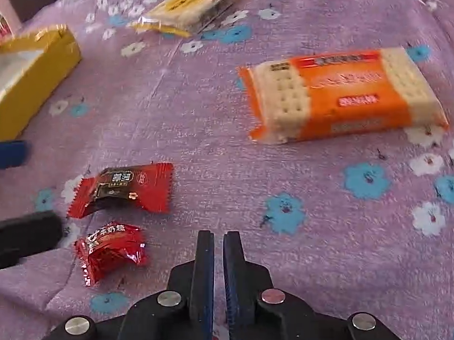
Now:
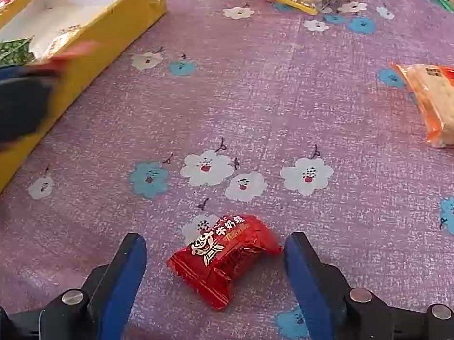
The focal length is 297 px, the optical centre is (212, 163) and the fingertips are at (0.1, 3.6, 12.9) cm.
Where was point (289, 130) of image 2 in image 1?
[136, 151]
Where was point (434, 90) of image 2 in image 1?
[273, 86]
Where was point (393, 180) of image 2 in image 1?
[215, 183]
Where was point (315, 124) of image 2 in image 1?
[158, 142]
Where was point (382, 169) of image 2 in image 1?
[207, 174]
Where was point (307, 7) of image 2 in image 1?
[182, 31]
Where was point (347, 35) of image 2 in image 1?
[217, 49]
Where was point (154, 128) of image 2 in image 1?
[52, 163]
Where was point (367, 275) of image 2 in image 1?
[170, 269]
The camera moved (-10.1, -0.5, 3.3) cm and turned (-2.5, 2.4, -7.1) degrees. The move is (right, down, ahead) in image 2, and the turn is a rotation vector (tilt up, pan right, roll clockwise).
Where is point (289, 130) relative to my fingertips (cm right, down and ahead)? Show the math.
Same point in image 1: (136, 151)
Lens distortion: small
Corrected for the turn = (136, 151) rotated by (2.5, -2.4, 7.1) degrees = (125, 128)
Parallax in x = 125 - 289 = -164 px
Pixels from centre = 125 - 212 = -87 px
Depth = (focal length * move right - pixels from centre * move ahead) / parallax = (297 * (-10.1) - (-87) * 3.3) / (-164) = (-2999.7 - (-287.1)) / (-164) = -2712.6 / (-164) = 16.5 cm
Right of the camera = (x - centre x) * depth / focal length = (289 - 212) * 16.5 / 297 = 4.3 cm
Down from the camera = (y - centre y) * depth / focal length = (130 - 163) * 16.5 / 297 = -1.8 cm
Offset = (right, down, depth) - fingertips = (4.3, -1.8, 16.5) - (0.1, 3.6, 12.9) = (4.2, -5.4, 3.6) cm
If I closed now, would that point be between the fingertips? no
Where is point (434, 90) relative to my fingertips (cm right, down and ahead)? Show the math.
Same point in image 1: (273, 86)
Lens distortion: too large to triangulate
Estimated depth: about 14.1 cm
Right of the camera: about 13.7 cm
Down from the camera: about -4.5 cm
Offset = (right, down, depth) - fingertips = (13.7, -4.5, 14.1) - (0.1, 3.6, 12.9) = (13.6, -8.1, 1.2) cm
If I closed now, would that point be between the fingertips? no
